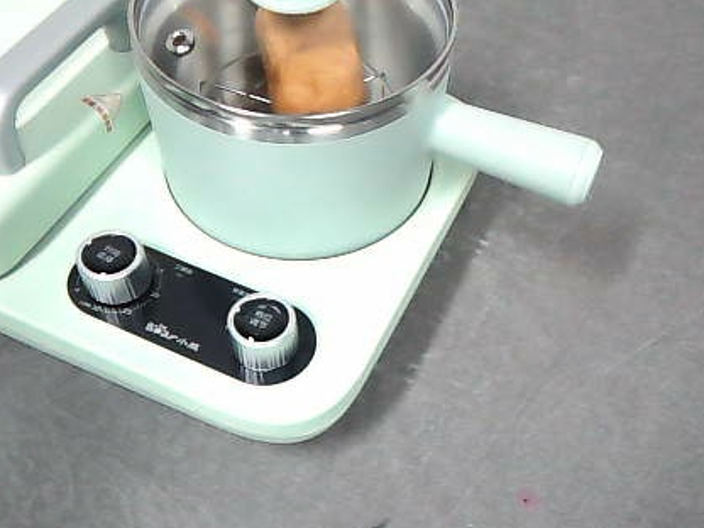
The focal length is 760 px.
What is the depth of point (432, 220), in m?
0.422
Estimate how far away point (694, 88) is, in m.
0.570
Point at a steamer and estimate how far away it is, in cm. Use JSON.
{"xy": [305, 165], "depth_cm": 34.5}
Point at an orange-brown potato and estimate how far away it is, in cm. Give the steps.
Pixel: (312, 65)
Opposite edges: (265, 64), (357, 52)
Apparent size = sqrt((357 - 265)^2 + (64 - 52)^2) = 93 px
Actual size: about 4.5 cm
Depth = focal length * actual size / apparent size = 760 * 4.5 / 93 = 36.8 cm
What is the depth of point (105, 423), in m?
0.411
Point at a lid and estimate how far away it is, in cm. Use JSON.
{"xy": [379, 22], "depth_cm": 38.9}
